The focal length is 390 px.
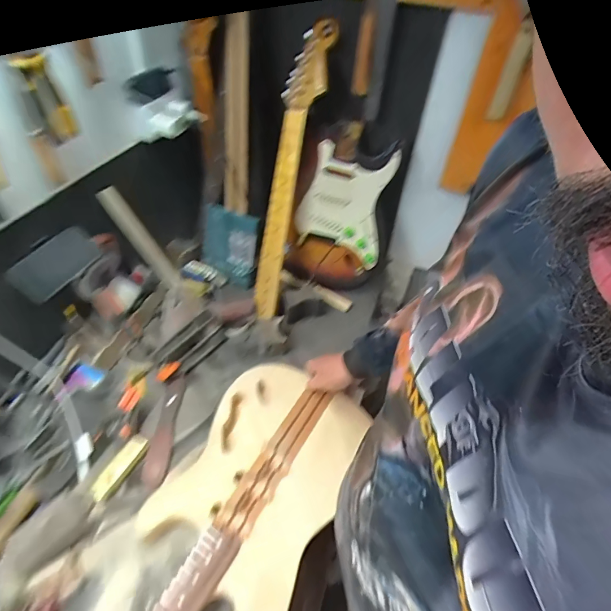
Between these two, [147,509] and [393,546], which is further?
[147,509]

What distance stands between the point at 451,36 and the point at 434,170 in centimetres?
28.2

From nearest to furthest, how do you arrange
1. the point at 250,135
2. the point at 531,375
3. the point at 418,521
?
the point at 531,375 < the point at 418,521 < the point at 250,135

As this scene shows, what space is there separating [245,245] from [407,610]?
801 millimetres

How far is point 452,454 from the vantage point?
0.26 metres

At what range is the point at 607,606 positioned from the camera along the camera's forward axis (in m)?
0.15

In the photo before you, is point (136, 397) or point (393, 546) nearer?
point (393, 546)

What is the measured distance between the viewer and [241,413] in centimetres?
75.8

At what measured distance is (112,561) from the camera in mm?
594

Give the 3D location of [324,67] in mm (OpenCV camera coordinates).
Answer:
(41, -513, 833)

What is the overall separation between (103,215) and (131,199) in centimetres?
27.6

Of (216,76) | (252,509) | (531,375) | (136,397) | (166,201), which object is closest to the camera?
(531,375)

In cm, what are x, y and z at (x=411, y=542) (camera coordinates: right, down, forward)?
(8.1, 18.0, 29.3)

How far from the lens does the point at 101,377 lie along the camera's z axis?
76.0 centimetres

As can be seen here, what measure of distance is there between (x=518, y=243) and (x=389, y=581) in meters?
0.28

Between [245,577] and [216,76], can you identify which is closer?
[245,577]

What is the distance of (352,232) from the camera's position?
95.6 centimetres

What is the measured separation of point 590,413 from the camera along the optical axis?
7.01 inches

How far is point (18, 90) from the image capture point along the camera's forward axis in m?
0.51

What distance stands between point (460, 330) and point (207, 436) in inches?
23.54

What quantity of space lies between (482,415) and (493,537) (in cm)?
6.6

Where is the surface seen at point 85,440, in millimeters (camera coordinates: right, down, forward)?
(-329, 202, 578)

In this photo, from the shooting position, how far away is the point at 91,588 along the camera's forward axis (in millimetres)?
571
